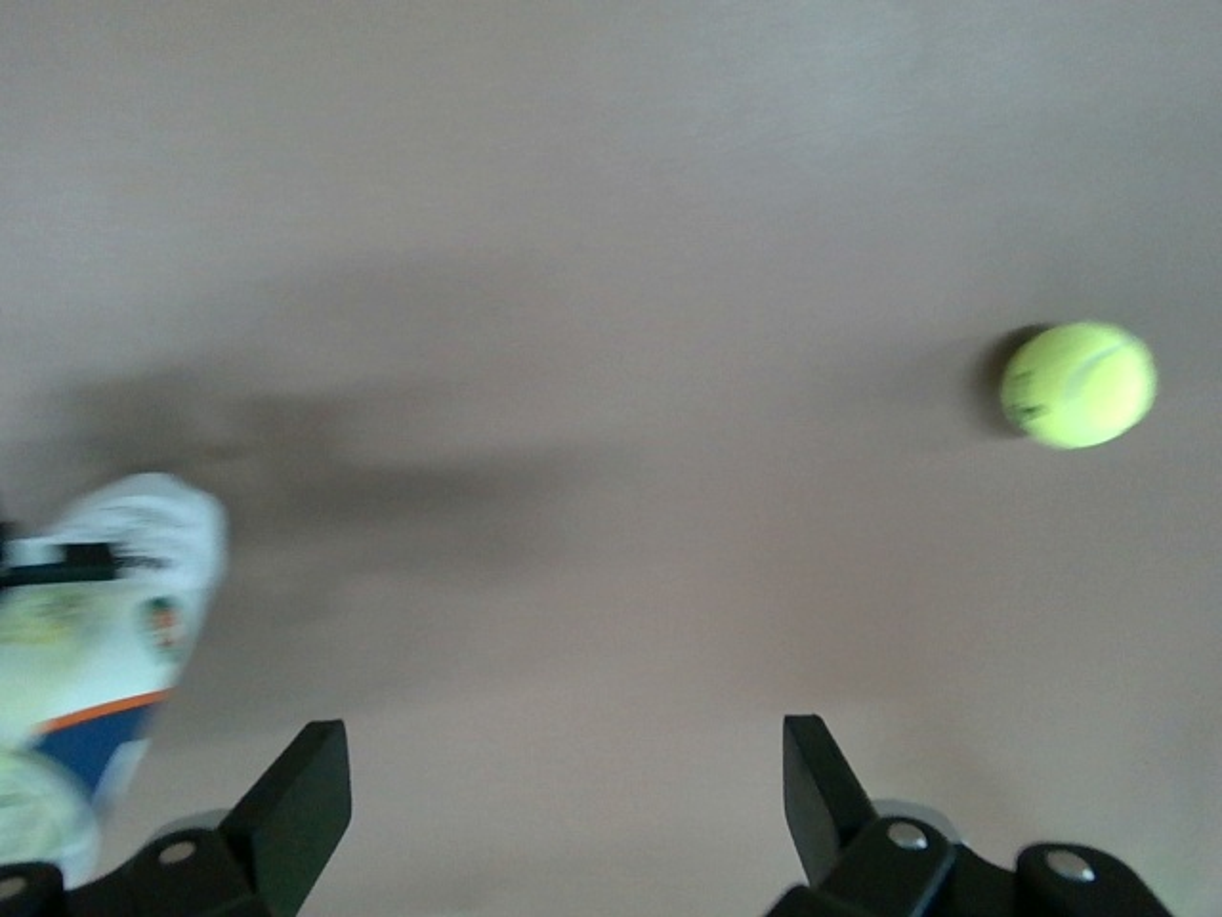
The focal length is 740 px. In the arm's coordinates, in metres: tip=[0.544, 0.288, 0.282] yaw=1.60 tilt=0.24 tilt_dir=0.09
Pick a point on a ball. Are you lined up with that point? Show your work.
Ball: pixel (1081, 386)
Where the gripper would land: (584, 394)
Gap right in the image ≈ 0.263 m
Gap up in the image ≈ 0.014 m
Image right, in the arm's axes = (cos(yaw), sin(yaw)) = (cos(1.60), sin(1.60)) = (-0.029, 1.000)
Image up, in the arm's axes = (-sin(yaw), cos(yaw)) = (-1.000, -0.029)
Move = gap right · image right + gap up · image up = 0.263 · (-0.029, 1.000) + 0.014 · (-1.000, -0.029) = (-0.022, 0.263) m
Target = tip + move = (0.544, 0.288) + (-0.022, 0.263) = (0.522, 0.551) m
Length of the move = √((-0.022)² + 0.263²) = 0.264 m
Lined up (within 0.02 m)? 0.264 ≥ 0.02, so no
